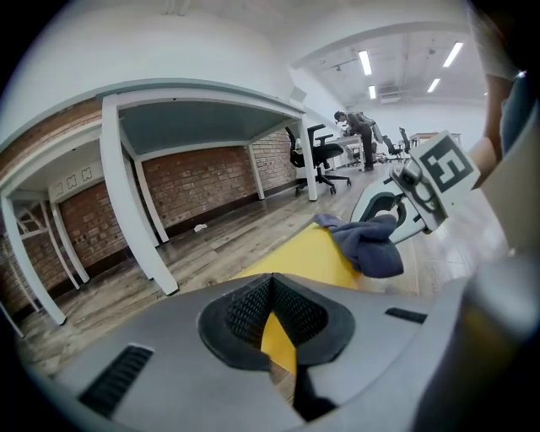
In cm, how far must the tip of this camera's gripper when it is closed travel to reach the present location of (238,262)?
43.4

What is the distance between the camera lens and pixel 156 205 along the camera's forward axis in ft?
2.772

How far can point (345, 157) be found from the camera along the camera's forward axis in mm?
3987

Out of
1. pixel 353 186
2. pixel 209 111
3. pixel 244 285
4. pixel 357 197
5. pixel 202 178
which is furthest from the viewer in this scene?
pixel 353 186

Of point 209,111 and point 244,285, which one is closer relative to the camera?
point 244,285

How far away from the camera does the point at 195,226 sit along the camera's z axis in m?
1.088

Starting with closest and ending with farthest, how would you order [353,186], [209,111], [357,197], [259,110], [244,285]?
[244,285] → [209,111] → [259,110] → [357,197] → [353,186]

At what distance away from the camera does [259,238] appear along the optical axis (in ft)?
2.157

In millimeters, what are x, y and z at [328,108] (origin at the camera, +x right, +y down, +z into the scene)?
(1642, -2948, 2845)

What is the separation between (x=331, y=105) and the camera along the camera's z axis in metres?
2.973

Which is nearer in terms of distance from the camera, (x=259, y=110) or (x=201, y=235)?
(x=259, y=110)

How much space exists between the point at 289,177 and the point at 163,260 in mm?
1925

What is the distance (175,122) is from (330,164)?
3.651 m

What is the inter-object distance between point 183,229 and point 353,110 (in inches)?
268.35

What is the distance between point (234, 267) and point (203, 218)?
859 millimetres

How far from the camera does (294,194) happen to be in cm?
148.5

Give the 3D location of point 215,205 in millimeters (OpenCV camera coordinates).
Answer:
(-551, -69, 1220)

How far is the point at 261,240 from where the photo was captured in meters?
0.638

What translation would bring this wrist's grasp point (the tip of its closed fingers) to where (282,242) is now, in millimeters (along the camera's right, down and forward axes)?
(45, 85, 463)

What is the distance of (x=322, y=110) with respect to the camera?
8.470 feet

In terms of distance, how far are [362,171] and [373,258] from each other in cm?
284.7

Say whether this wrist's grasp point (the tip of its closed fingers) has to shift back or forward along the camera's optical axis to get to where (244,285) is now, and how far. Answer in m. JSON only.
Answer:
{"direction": "back", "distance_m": 0.028}

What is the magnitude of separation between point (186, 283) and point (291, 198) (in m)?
1.146

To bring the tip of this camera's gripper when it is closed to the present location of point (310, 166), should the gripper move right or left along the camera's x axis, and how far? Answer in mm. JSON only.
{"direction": "right", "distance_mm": 319}

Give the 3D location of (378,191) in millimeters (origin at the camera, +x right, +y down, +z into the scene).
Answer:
(159, -30, 155)

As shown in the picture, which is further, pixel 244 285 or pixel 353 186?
pixel 353 186

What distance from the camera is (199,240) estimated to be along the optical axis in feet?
2.612
